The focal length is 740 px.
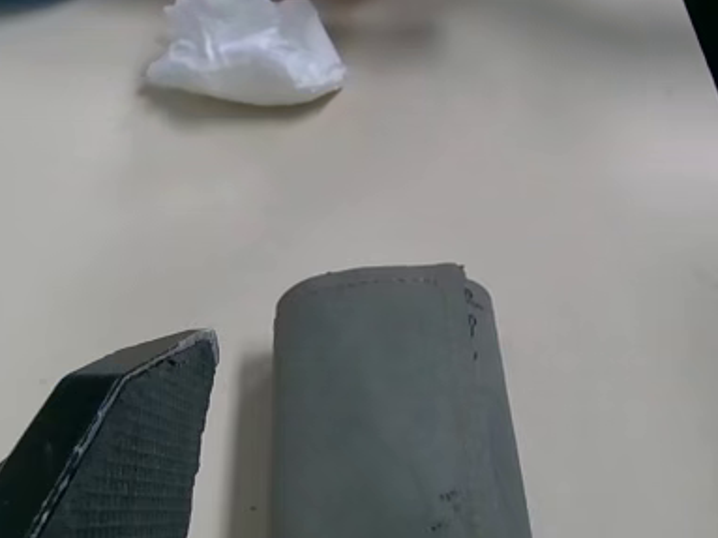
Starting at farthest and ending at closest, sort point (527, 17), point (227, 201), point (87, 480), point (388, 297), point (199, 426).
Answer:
point (527, 17) → point (227, 201) → point (388, 297) → point (199, 426) → point (87, 480)

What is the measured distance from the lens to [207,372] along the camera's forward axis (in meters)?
0.100

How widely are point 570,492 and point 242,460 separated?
0.088 m

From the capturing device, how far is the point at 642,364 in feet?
0.705

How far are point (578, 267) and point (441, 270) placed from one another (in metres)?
0.067

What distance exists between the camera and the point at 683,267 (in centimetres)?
23.9

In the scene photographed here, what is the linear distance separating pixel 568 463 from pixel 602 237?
8.7 cm

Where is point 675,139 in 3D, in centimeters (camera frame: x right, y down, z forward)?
(12.2, -5.0, 27.9)

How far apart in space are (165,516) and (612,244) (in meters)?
0.199

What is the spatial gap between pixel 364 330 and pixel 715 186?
0.157 meters

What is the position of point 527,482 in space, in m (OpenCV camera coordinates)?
(0.045, 0.057, 0.193)

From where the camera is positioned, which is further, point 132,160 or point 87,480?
point 132,160

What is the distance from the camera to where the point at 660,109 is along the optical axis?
29.1 centimetres

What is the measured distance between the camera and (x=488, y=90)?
11.76 inches

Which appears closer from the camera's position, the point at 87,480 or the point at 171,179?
the point at 87,480

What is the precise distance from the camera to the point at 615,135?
281 millimetres

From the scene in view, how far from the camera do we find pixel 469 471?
0.530 ft

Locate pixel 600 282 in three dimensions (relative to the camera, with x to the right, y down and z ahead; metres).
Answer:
(0.079, 0.004, 0.236)

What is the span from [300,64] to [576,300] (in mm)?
138

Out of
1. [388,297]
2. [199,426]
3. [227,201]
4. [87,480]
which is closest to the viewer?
[87,480]

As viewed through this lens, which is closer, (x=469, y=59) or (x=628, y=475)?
(x=628, y=475)

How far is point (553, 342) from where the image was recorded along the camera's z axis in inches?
8.70

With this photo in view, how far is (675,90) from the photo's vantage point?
298mm
